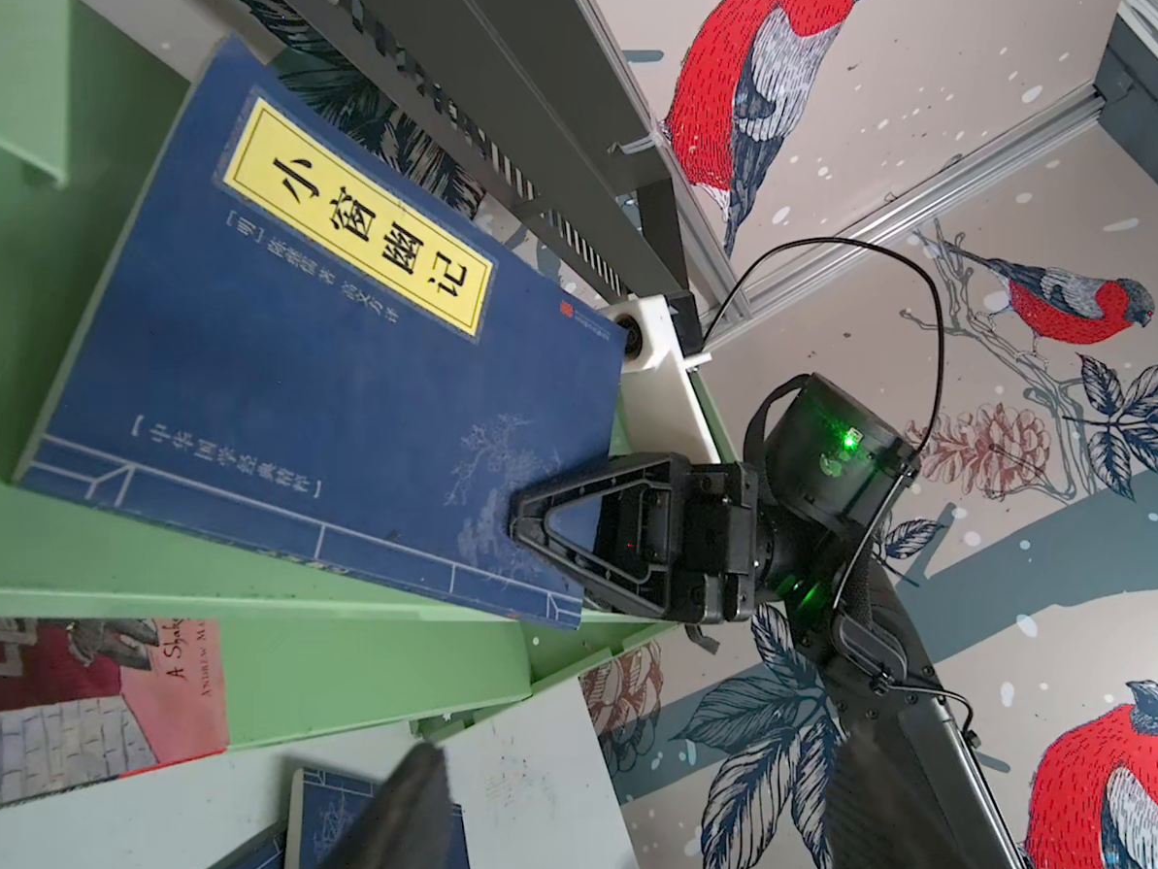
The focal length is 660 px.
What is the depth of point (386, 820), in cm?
7.6
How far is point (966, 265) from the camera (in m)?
0.882
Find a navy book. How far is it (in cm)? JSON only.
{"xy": [325, 374], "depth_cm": 19.9}
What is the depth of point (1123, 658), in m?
0.719
